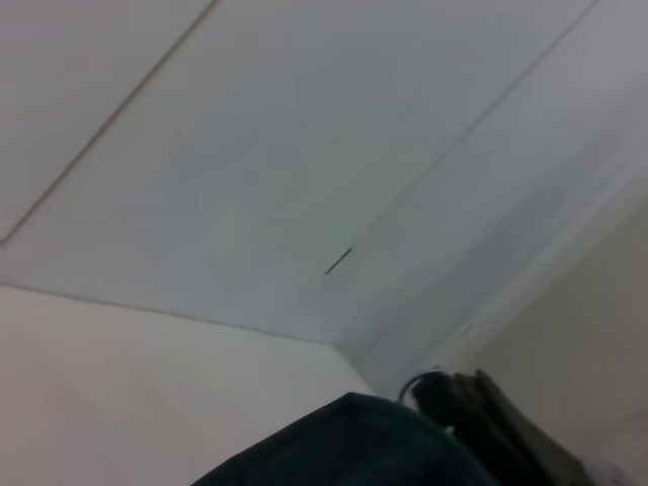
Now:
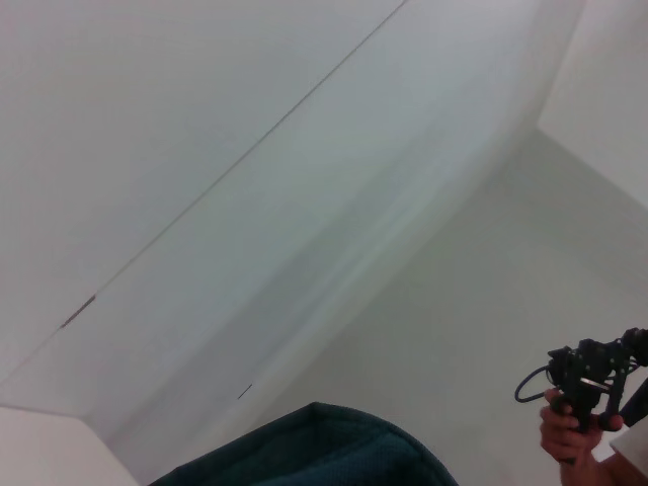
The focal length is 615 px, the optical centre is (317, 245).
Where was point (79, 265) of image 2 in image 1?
[342, 224]
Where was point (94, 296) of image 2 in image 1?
[351, 248]
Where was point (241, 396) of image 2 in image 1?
[465, 333]
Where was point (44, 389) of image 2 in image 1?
[309, 322]
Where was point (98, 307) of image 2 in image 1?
[353, 257]
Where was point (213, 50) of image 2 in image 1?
[467, 27]
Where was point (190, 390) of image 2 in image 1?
[421, 326]
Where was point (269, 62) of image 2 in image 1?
[519, 26]
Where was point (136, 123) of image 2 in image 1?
[395, 102]
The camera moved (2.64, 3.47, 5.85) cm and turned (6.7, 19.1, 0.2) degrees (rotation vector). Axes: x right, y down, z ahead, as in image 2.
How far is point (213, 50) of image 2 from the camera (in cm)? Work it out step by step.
Match in image 1: (467, 27)
Lens distortion: small
With the camera's turn undone = (467, 27) rotated by (-6.7, -19.1, -0.2) degrees = (257, 110)
Parallax in y = 110 - 50 = 60 px
Pixels from centre = 110 - 245 = -135 px
Depth = (focal length · move down - pixels from centre · move ahead) / parallax = (615 · 3.47 - (-135) · 5.85) / 60 = (2134.05 - (-789.75)) / 60 = 2923.8 / 60 = 48.7 cm
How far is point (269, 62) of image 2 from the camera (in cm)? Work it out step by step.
Match in image 1: (519, 26)
Lens distortion: small
With the camera's turn undone = (519, 26) rotated by (-6.7, -19.1, -0.2) degrees = (303, 113)
Parallax in y = 113 - 62 = 51 px
Pixels from centre = 113 - 245 = -132 px
Depth = (focal length · move down - pixels from centre · move ahead) / parallax = (615 · 3.47 - (-132) · 5.85) / 51 = (2134.05 - (-772.2)) / 51 = 2906.25 / 51 = 57.0 cm
